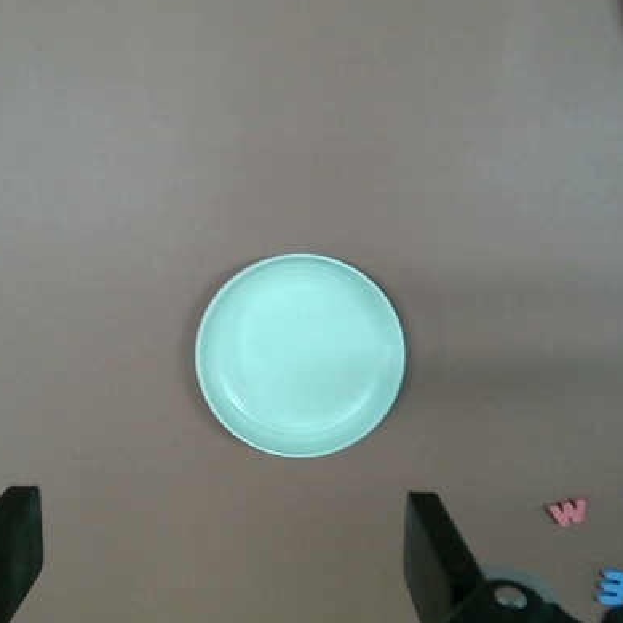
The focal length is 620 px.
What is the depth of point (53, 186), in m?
0.599
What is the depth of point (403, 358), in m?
0.591
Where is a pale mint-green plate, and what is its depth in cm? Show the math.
Position in the image: (299, 345)
Edges: (195, 355), (403, 355)
Apparent size = 403 - 195 = 208 px
Physical size ≈ 20.1 cm
Depth = focal length × physical size / apparent size = 620 × 20.1 / 208 = 59.9 cm
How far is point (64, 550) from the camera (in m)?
0.644
